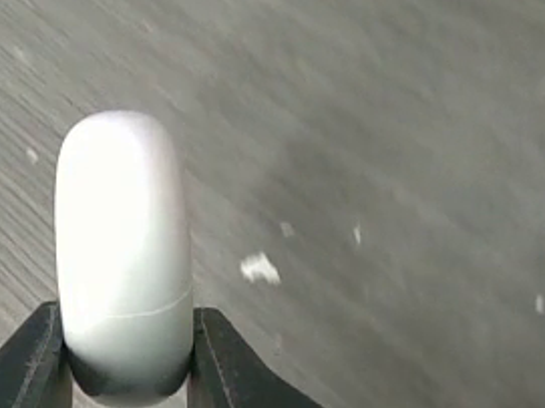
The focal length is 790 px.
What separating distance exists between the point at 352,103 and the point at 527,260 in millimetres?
57

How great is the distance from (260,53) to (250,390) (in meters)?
0.136

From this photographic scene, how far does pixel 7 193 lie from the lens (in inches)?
9.46

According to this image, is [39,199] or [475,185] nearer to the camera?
[475,185]

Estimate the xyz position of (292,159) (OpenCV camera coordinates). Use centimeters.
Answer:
(0.5, -1.2, 21.3)

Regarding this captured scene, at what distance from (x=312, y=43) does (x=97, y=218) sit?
0.379 ft

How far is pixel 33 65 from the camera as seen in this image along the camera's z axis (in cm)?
24.3

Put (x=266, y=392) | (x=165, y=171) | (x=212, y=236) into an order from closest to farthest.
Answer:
1. (x=266, y=392)
2. (x=165, y=171)
3. (x=212, y=236)

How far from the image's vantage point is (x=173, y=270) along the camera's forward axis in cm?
11.6

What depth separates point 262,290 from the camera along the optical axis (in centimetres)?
21.1

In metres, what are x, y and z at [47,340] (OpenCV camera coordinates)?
(-0.035, 0.021, 0.118)

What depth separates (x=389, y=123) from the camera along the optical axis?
207 mm

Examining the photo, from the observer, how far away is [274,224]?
21.3cm

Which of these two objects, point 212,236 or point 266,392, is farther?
point 212,236

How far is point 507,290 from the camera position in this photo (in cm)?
19.3

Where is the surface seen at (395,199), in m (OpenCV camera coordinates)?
(0.030, -0.001, 0.204)

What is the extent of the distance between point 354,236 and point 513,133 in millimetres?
44

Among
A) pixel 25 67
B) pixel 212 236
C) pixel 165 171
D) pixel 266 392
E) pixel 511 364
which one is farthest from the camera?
pixel 25 67

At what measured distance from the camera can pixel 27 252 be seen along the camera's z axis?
0.772ft

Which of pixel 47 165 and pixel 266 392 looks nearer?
pixel 266 392

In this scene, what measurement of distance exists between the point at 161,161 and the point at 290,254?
0.093 m

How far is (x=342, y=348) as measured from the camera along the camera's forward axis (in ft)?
0.666

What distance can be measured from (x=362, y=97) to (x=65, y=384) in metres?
0.117
